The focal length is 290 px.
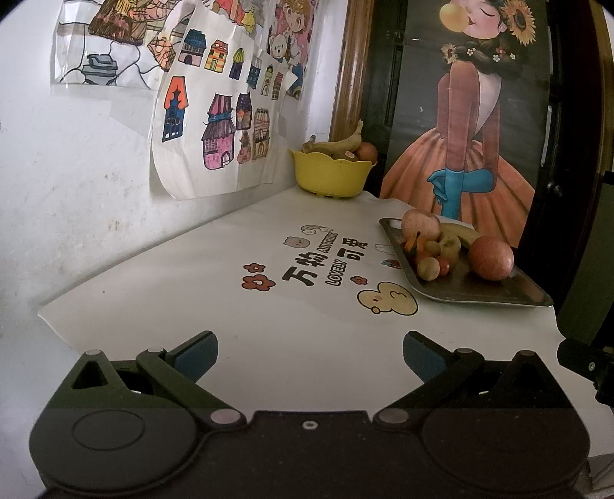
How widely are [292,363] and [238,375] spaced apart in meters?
0.036

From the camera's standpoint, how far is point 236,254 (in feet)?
1.015

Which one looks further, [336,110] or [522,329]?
[336,110]

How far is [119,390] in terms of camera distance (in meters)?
0.061

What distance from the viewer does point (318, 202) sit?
604mm

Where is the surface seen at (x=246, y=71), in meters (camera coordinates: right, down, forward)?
(-0.097, -0.297, 0.369)

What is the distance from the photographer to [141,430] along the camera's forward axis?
0.154 feet

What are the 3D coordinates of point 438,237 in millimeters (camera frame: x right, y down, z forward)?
(198, -40, 410)

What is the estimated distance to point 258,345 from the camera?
185mm

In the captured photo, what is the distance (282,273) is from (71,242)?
20.9 cm

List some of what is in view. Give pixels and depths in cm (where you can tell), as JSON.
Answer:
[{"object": "banana", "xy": [459, 233]}, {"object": "yellow duck", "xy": [388, 303], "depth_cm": 26.0}, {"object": "table", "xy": [192, 292], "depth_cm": 22.8}]

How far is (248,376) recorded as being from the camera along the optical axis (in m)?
0.159

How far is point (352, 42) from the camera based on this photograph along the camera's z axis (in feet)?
2.057

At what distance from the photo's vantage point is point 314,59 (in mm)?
658

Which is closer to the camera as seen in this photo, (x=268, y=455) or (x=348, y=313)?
(x=268, y=455)

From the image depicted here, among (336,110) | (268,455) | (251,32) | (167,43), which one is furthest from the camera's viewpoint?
(336,110)

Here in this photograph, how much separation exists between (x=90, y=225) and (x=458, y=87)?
107.7 centimetres

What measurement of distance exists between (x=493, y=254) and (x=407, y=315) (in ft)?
0.564
